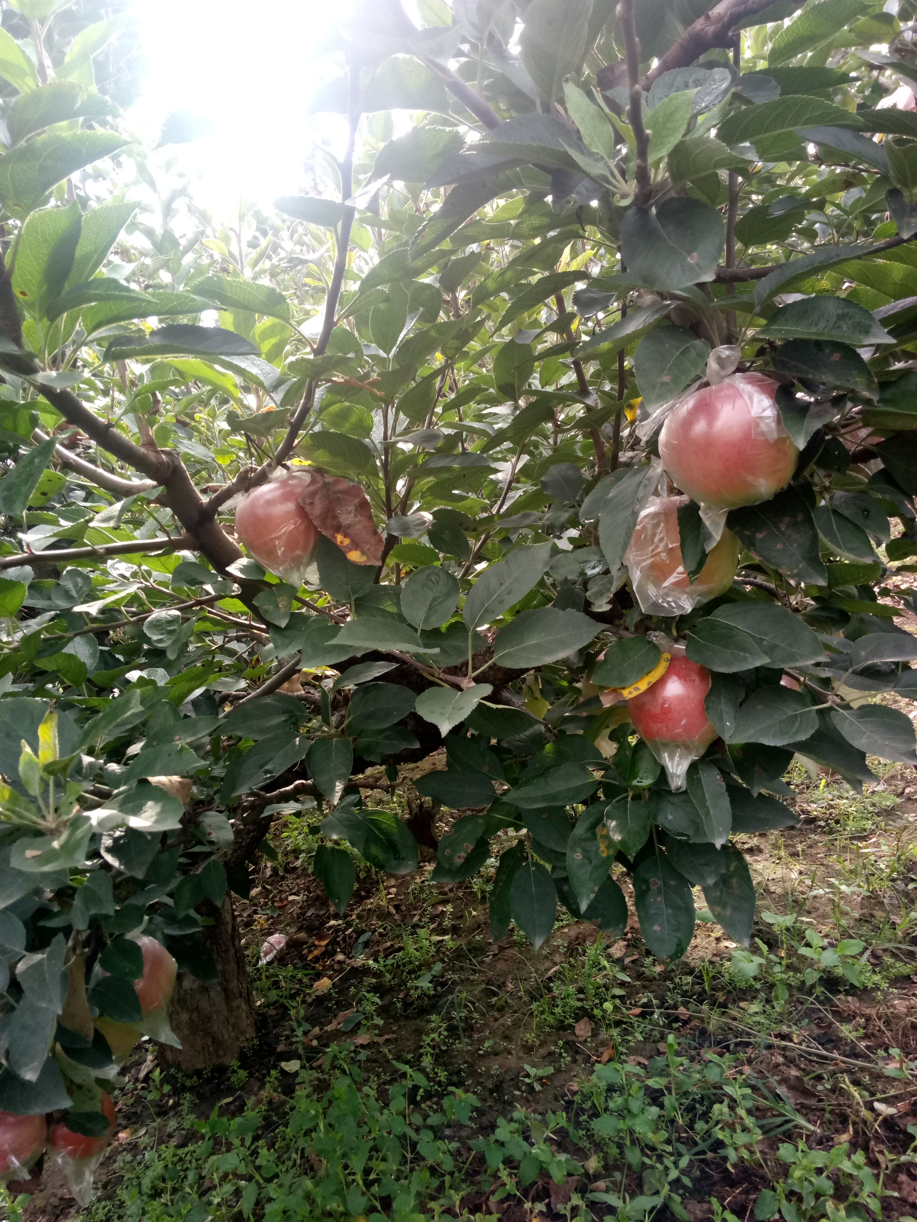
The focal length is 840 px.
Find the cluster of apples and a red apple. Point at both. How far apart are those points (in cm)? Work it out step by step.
Cluster of apples: at (714, 476), depth ≈ 46.7 cm
Red apple: at (729, 444), depth ≈ 45.7 cm
Gap across the image ≈ 1.6 cm
Depth gap = 46.7 - 45.7 = 1.0 cm
Straight-line distance = √(gap across the image² + depth gap²) = √(1.6² + 1.0²) = 1.9 cm
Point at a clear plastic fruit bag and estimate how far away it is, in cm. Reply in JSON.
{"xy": [669, 562], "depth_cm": 54.4}
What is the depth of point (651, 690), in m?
0.56
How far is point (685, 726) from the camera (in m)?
0.54
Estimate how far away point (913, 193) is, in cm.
48.1
